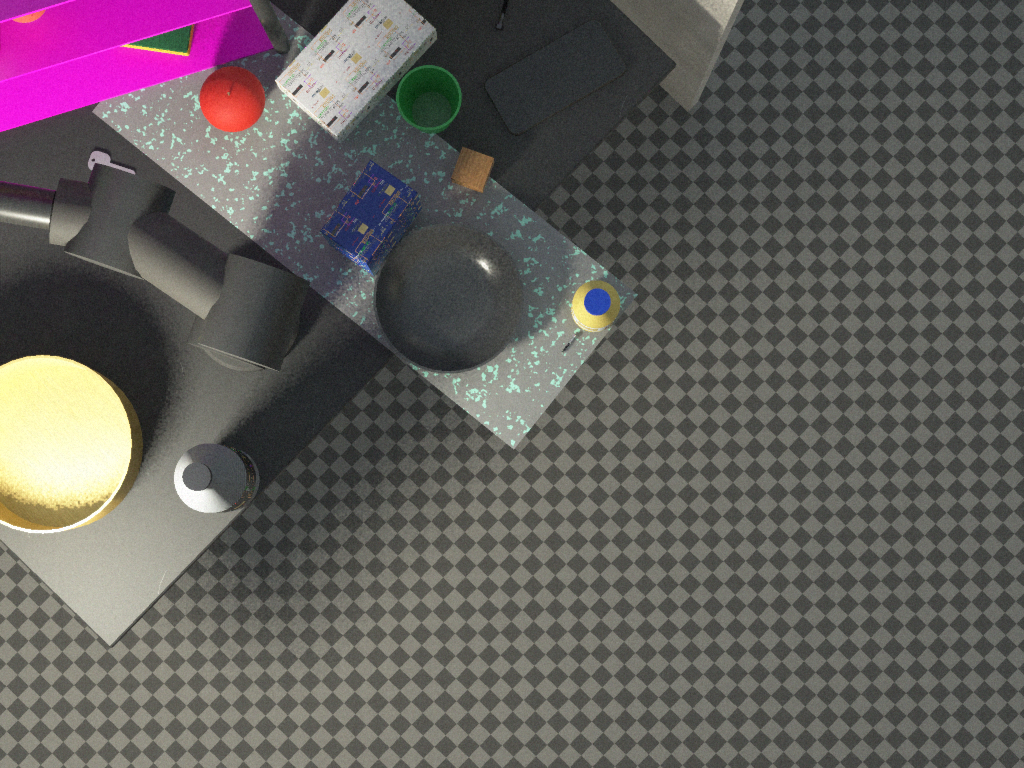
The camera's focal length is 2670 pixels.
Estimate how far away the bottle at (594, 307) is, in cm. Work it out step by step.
Physical span ≈ 5.7 cm
Edges: (584, 328), (606, 283)
Span in the image = sqrt((606 - 584)^2 + (328 - 283)^2) = 50 px
Depth = focal length * physical span / span in the image = 2670 * 5.7 / 50 = 304.4 cm
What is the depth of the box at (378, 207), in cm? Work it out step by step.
Physical span ≈ 10.2 cm
Edges: (346, 255), (398, 180)
Span in the image = sqrt((398 - 346)^2 + (255 - 180)^2) = 91 px
Depth = focal length * physical span / span in the image = 2670 * 10.2 / 91 = 299.3 cm
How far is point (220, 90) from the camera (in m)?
3.066
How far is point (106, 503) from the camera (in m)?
2.999
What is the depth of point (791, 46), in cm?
384.6
